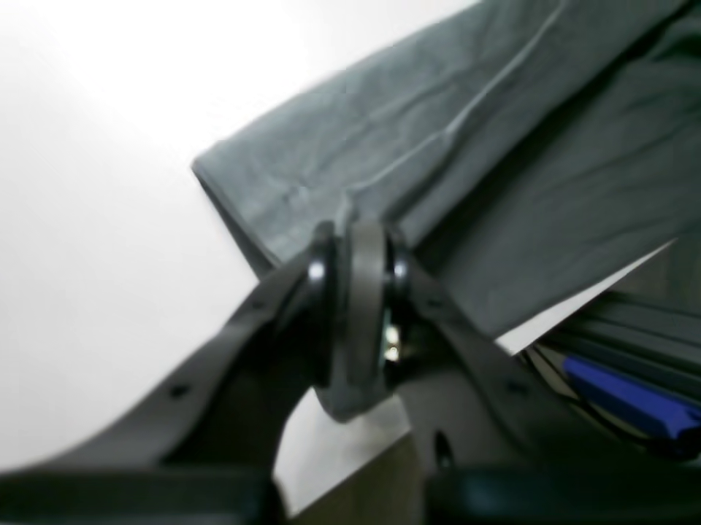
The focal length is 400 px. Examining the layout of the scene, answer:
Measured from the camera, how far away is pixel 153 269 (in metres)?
0.203

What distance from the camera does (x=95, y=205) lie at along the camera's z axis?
19.5cm

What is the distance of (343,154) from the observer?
0.682ft

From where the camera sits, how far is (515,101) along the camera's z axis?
8.91 inches

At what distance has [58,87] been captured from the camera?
18.7 cm

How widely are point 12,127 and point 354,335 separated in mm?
199

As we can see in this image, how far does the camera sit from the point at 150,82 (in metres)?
0.194

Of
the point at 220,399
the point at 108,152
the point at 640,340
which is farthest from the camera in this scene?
the point at 640,340

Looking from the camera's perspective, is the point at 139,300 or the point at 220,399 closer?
the point at 220,399

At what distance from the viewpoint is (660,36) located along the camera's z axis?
0.257 m

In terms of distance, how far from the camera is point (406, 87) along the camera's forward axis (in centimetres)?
21.1

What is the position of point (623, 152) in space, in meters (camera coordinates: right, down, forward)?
(0.180, -0.073, 0.260)

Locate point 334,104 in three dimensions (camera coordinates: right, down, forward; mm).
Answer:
(-8, -81, 205)

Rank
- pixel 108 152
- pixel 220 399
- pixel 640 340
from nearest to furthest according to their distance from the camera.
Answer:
pixel 220 399
pixel 108 152
pixel 640 340

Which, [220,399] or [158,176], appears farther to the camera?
[158,176]

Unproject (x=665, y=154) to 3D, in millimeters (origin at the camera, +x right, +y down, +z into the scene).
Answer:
(214, -73, 266)

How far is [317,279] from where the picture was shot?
9.6 cm

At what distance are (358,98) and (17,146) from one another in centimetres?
16.5

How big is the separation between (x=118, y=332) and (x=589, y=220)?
287 mm

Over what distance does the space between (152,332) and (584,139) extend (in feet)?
0.926

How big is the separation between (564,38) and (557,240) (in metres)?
0.120

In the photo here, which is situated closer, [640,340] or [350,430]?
[350,430]

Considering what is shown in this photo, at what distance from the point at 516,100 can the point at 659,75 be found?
121 millimetres
